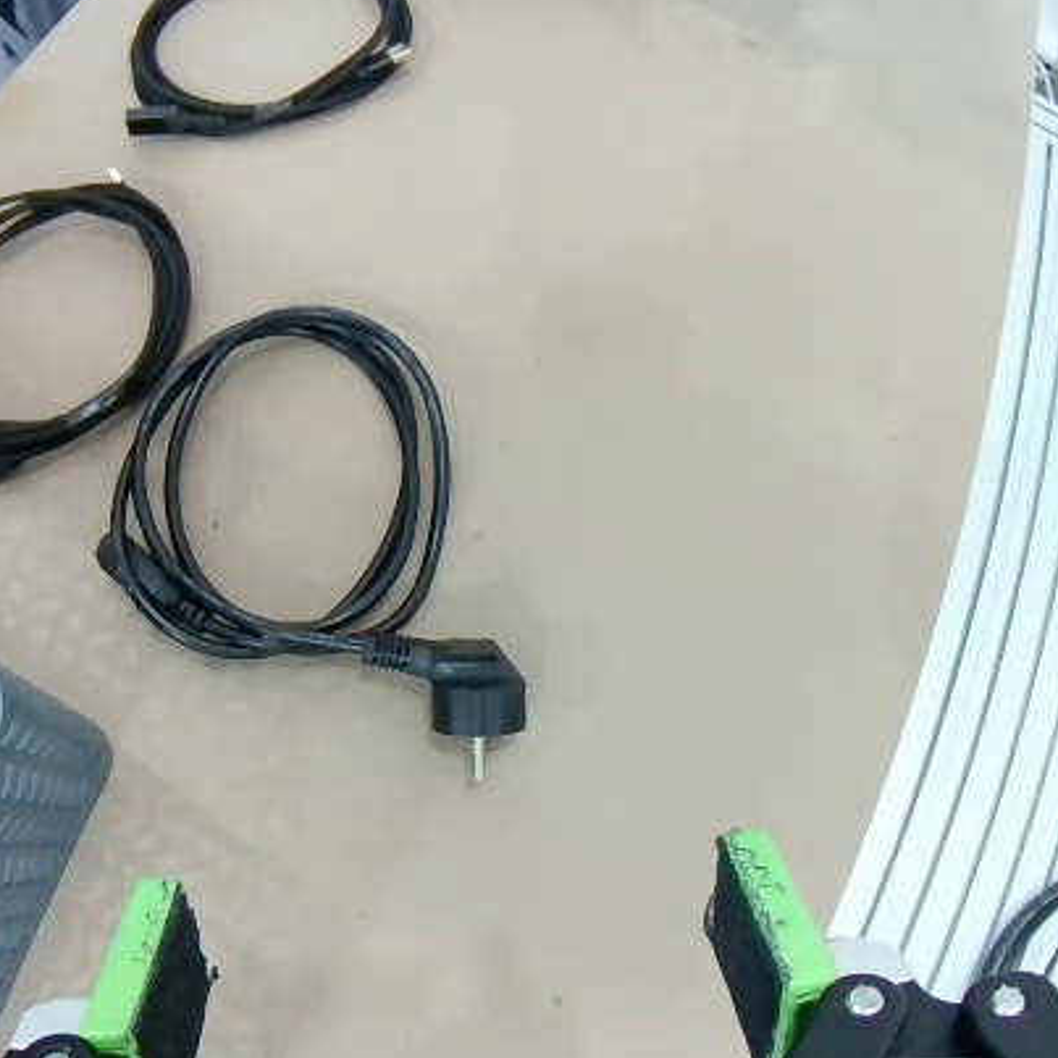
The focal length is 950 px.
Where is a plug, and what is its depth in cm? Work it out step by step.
Location: (476, 704)
Edges: (431, 705), (497, 644)
Size in pixels = √((497 - 431)² + (705 - 644)²) = 90 px
Actual size ≈ 3.5 cm
Depth = focal length · actual size / size in pixels = 950 · 3.5 / 90 = 36.9 cm
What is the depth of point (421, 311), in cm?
43.8
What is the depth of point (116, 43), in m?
0.49
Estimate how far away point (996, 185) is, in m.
0.47
